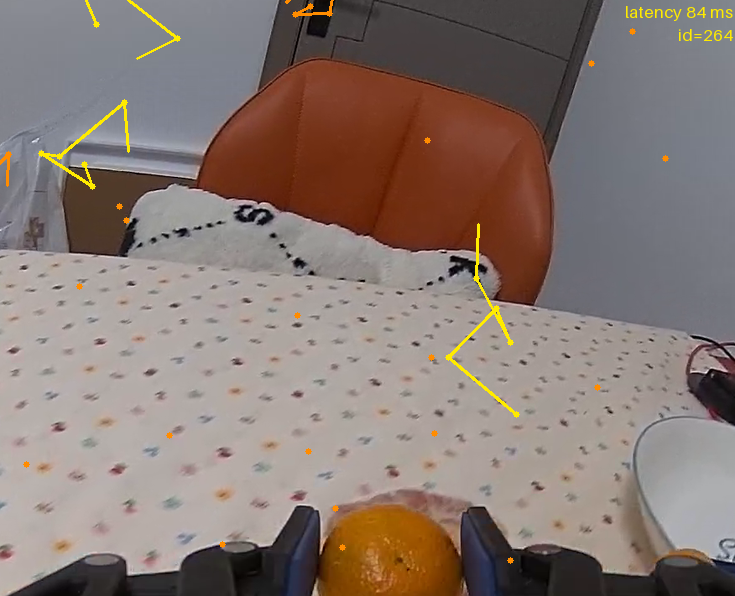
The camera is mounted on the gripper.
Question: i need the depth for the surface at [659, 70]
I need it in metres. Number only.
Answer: 1.398

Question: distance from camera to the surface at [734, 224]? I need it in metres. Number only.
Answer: 1.136

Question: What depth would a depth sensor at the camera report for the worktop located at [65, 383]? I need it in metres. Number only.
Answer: 0.324

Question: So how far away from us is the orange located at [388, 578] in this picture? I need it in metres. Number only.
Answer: 0.125

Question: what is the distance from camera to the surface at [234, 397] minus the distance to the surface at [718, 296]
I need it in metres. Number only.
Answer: -0.811

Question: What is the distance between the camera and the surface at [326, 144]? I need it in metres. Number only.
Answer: 0.851

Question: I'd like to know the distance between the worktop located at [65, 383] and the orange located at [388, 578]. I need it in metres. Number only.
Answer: 0.266

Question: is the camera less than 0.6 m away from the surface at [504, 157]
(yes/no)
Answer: no

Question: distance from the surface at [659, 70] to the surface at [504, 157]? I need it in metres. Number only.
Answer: 0.897

